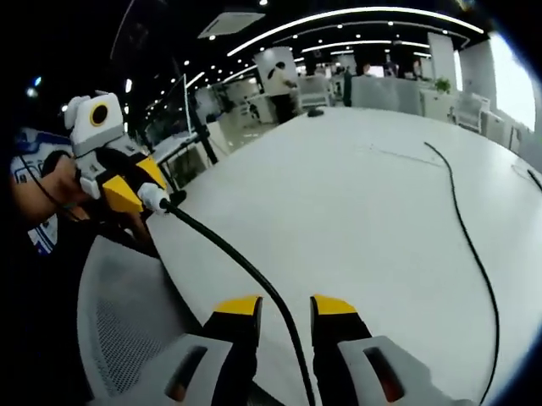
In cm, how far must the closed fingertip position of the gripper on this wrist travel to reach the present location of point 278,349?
11.3

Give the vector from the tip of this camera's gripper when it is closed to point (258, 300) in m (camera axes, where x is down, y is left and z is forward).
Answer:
(-0.009, 0.016, -0.031)

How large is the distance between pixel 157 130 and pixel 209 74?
2344 mm

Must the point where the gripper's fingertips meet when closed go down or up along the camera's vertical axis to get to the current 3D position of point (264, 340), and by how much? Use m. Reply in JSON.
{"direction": "down", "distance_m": 0.100}

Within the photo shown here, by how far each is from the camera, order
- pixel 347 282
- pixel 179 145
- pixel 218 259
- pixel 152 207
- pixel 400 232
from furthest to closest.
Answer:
pixel 179 145 > pixel 218 259 > pixel 400 232 > pixel 347 282 > pixel 152 207

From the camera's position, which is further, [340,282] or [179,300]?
[179,300]

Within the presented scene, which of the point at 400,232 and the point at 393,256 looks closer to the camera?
the point at 393,256

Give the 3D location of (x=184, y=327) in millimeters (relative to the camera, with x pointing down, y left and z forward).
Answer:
(185, 149, 208)

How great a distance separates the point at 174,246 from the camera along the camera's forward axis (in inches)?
14.08

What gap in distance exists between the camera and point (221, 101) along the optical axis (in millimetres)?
4711

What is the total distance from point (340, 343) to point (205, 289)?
26.2 centimetres

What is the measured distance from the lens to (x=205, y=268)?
0.290m

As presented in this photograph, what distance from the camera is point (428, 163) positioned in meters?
0.348

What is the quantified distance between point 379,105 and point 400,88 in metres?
0.195

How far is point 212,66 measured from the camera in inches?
155.57

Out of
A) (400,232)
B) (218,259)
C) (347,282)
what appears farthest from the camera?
(218,259)

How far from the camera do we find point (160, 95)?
358.4cm

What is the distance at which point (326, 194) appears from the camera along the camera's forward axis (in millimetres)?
361

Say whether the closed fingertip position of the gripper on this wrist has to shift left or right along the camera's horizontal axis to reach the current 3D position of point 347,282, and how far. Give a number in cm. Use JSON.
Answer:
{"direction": "right", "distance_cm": 8.7}

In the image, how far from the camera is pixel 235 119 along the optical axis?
4.683m

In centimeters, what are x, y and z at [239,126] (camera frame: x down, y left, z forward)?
(-236.3, 111.2, 457.7)

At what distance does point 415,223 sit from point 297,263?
21.4 cm

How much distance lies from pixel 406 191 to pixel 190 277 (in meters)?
0.456

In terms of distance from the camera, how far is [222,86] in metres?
4.477

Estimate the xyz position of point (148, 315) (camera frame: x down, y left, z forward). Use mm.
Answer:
(161, 200, 185)

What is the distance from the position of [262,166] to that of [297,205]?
239 mm

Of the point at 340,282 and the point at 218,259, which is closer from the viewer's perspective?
the point at 340,282
